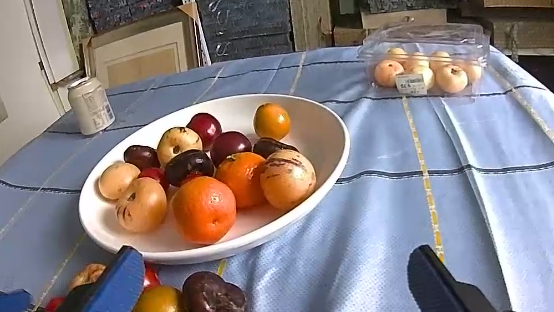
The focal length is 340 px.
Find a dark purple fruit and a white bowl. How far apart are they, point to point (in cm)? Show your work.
Dark purple fruit: pixel (189, 163), depth ≈ 27.8 cm
White bowl: pixel (318, 133), depth ≈ 33.0 cm
Gap across the image ≈ 11.7 cm
Depth gap = 33.0 − 27.8 = 5.2 cm
Straight-line distance = √(gap across the image² + depth gap²) = √(11.7² + 5.2²) = 12.8 cm
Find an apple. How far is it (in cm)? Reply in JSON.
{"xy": [201, 123], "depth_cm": 35.0}
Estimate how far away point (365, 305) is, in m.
0.182
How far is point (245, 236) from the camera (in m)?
0.204
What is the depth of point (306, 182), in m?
0.240
